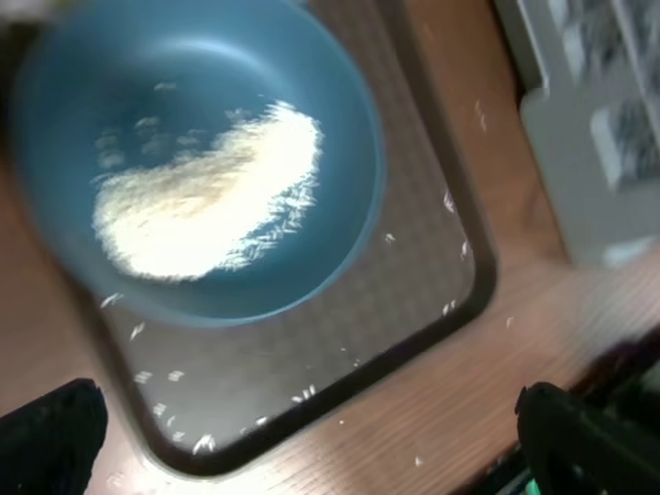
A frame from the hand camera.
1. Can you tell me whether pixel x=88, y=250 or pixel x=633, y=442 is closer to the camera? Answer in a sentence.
Pixel x=633, y=442 is closer.
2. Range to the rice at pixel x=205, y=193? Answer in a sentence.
The camera is 285 millimeters from the rice at pixel x=205, y=193.
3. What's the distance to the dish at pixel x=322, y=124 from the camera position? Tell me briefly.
Close to 308 millimeters.
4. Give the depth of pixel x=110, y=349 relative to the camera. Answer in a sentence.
The depth is 258 millimeters.
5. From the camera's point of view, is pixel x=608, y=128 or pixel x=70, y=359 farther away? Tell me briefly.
Pixel x=608, y=128, I'd say.
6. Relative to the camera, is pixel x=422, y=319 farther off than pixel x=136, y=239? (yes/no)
yes
